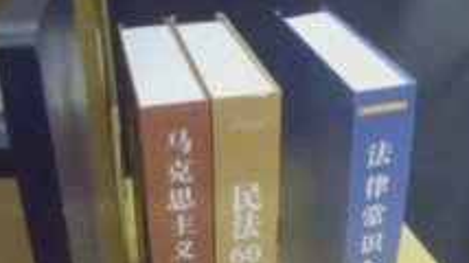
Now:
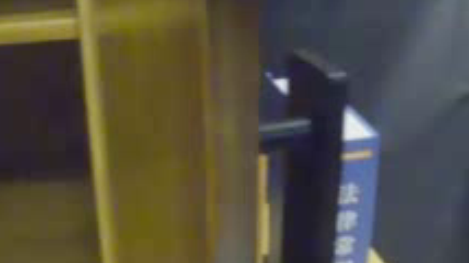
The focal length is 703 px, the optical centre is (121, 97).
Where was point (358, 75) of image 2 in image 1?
[366, 17]
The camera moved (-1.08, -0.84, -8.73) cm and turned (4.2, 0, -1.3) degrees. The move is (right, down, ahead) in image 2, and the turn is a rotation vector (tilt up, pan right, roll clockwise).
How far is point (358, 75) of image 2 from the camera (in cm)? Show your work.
Match in image 1: (366, 17)
Lens distortion: too large to triangulate
Depth ≈ 117.0 cm
